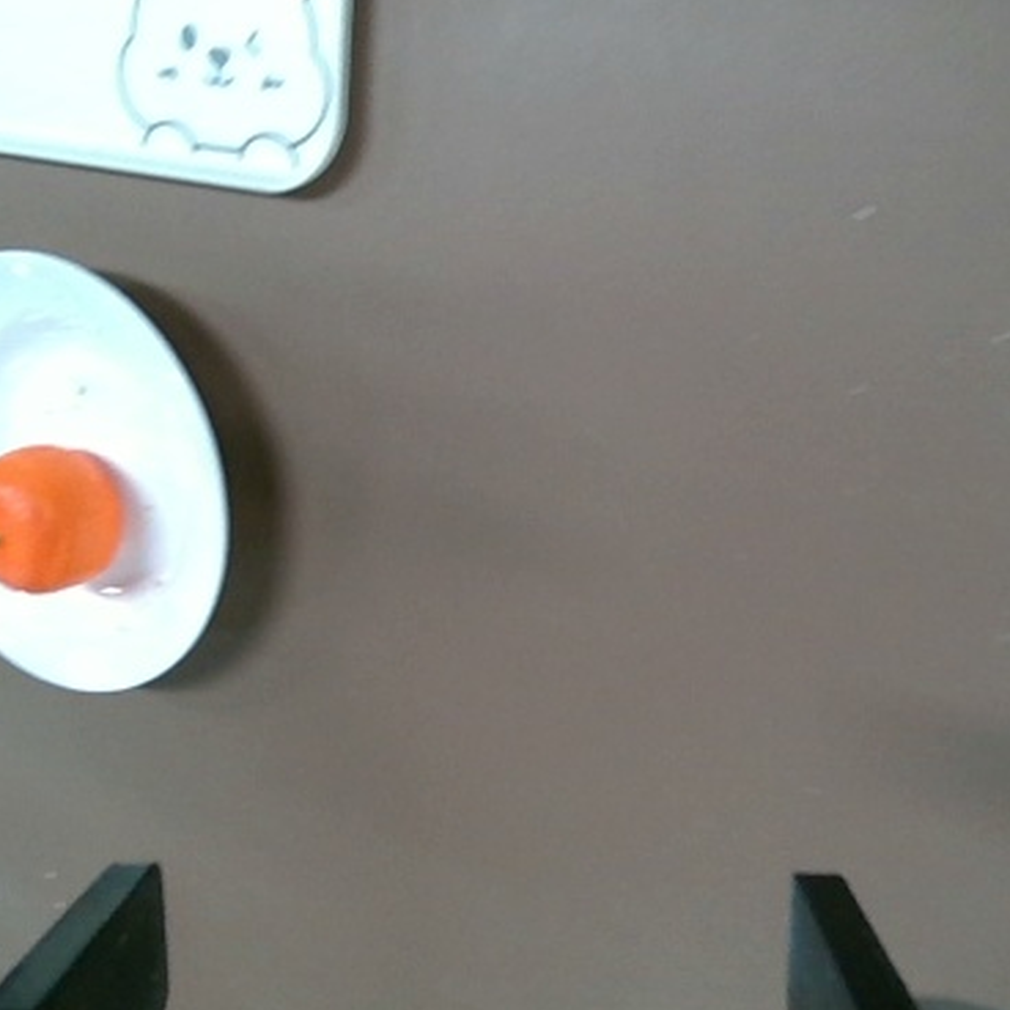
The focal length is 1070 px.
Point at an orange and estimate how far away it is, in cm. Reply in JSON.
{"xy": [45, 511], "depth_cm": 50.8}
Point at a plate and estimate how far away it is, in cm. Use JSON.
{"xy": [20, 347], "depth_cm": 54.4}
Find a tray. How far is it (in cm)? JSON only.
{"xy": [124, 9], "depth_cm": 48.1}
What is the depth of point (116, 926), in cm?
13.4
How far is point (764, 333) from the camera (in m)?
0.406
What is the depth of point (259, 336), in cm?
50.0
